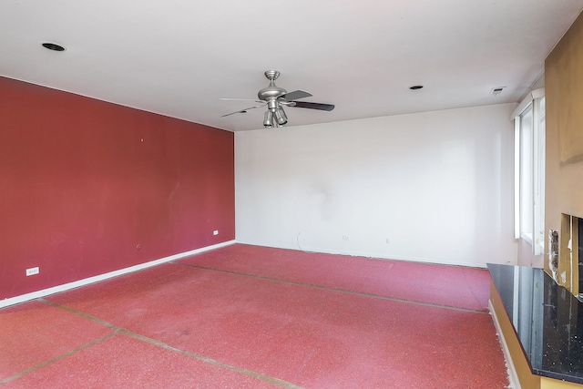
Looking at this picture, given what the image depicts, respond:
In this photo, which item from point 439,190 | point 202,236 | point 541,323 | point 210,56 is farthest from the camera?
point 202,236

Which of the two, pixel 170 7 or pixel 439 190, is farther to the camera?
pixel 439 190

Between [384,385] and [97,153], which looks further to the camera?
[97,153]

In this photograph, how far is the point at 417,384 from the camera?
6.60ft

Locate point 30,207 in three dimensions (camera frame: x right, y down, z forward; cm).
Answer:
(-306, 15, 351)

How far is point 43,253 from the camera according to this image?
363 cm

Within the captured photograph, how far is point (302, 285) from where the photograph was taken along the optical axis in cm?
396

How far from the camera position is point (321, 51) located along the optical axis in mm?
2676

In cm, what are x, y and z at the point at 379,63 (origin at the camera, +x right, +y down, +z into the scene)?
(86, -129, 294)

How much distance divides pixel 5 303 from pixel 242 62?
3692mm

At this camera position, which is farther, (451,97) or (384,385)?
(451,97)

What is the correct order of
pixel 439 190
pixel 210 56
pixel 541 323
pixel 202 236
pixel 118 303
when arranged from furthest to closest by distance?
pixel 202 236 > pixel 439 190 > pixel 118 303 > pixel 210 56 > pixel 541 323

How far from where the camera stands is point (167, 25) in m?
2.21

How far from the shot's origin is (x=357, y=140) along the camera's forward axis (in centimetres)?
546

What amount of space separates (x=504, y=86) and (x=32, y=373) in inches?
211

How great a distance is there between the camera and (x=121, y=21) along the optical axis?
2.16 m

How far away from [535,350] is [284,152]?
5109mm

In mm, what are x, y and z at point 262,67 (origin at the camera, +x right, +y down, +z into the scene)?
(-289, -1276, 3020)

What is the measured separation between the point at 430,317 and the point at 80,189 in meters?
4.51

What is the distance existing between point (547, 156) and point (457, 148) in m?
2.09

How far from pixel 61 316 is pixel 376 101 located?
4.57 meters

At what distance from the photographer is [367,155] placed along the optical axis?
17.7 ft

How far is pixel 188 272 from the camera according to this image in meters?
4.54
